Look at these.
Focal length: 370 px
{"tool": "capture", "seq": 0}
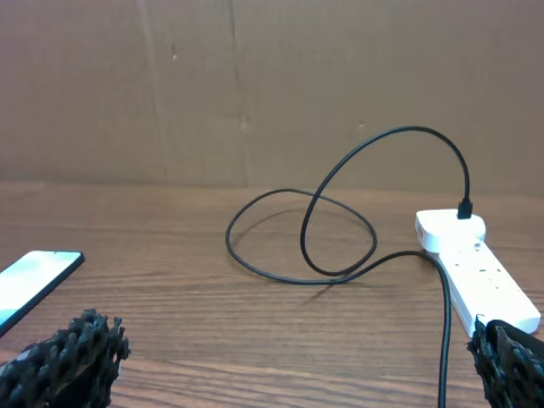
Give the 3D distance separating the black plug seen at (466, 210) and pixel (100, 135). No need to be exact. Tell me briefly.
0.60 meters

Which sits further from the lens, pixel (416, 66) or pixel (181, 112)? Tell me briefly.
Looks like pixel (181, 112).

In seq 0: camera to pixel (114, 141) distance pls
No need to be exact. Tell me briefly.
Around 0.67 meters.

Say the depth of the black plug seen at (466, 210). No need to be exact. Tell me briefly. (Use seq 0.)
0.39 meters.

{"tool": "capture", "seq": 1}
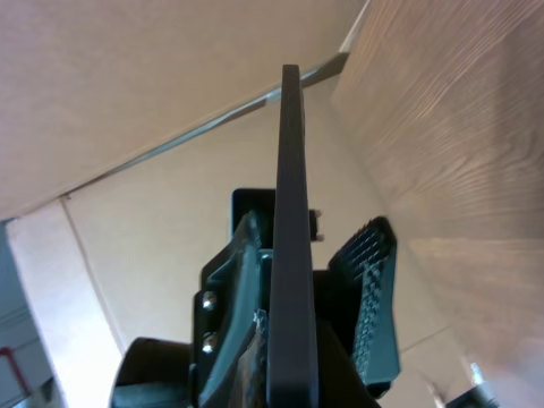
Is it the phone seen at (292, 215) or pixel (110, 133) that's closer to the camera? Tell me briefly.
The phone seen at (292, 215), by the look of it.

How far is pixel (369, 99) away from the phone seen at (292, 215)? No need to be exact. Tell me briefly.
Estimated: 0.61 meters.

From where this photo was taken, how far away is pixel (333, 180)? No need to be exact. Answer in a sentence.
The depth is 0.86 meters.

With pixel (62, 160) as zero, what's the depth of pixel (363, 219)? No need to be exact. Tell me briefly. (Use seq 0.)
-0.20 meters.

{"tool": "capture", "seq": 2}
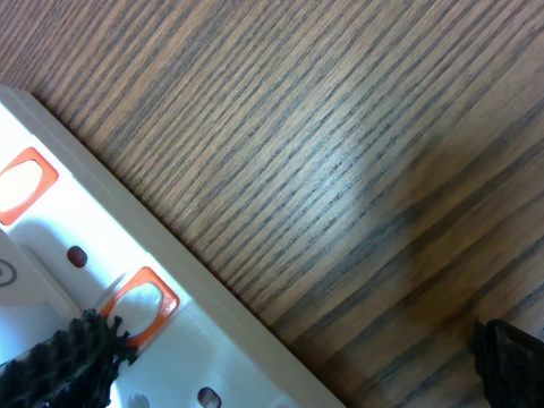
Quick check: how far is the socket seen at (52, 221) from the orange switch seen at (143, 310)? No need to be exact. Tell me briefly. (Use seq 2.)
About 0.04 meters, straight-line.

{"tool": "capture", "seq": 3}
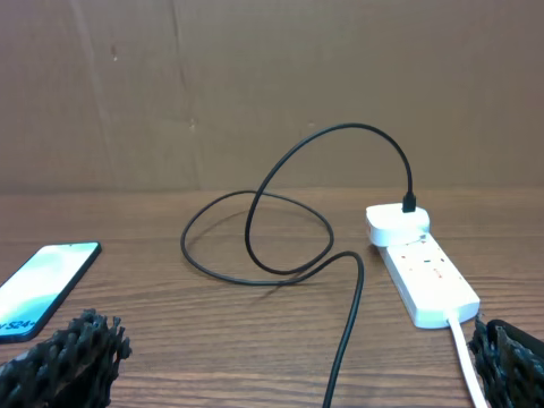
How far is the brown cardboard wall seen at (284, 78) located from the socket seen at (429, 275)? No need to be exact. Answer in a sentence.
They're about 0.36 meters apart.

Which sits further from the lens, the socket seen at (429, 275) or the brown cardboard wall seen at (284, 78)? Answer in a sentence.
The brown cardboard wall is farther.

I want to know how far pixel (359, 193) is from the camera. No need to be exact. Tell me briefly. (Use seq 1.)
Around 0.85 meters.

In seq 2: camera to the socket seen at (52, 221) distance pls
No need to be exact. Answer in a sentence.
The camera is 0.12 meters from the socket seen at (52, 221).

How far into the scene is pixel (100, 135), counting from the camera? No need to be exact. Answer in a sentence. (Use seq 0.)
Its depth is about 0.67 meters.

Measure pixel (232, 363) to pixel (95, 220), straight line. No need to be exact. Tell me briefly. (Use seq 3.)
Roughly 0.37 meters in a straight line.

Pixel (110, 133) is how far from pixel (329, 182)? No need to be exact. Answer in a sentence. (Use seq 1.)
That's roughly 0.47 meters.

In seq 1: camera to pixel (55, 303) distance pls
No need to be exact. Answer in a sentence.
The camera is 0.83 meters from pixel (55, 303).

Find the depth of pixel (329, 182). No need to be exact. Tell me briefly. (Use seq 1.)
Estimated at 0.86 meters.

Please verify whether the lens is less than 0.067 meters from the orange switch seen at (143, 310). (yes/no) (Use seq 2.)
no

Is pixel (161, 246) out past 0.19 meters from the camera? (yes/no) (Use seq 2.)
no

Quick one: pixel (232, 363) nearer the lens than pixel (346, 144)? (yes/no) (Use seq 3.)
yes

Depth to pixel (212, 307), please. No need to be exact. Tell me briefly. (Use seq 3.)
Depth: 0.38 meters.

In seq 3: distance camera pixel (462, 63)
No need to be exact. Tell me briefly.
0.52 meters from the camera.

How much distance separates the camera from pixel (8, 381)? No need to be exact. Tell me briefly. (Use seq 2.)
Approximately 0.06 meters.

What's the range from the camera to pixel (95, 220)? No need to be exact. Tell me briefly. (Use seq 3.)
Approximately 0.58 meters.

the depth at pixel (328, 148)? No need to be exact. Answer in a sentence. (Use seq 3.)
It's roughly 0.60 meters from the lens.

